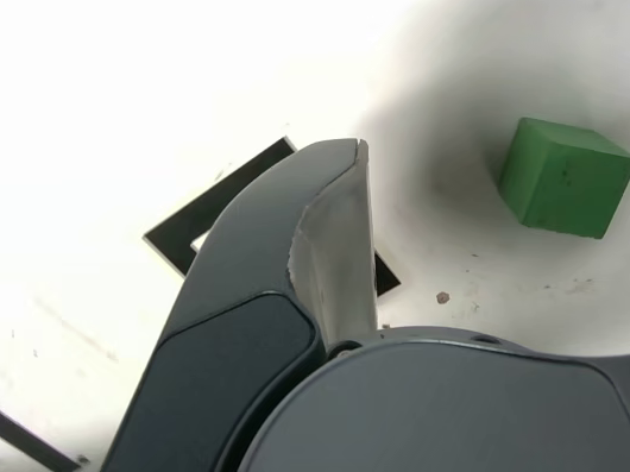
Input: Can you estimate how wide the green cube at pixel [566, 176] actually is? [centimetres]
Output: 5
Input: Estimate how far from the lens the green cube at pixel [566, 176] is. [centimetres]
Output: 20
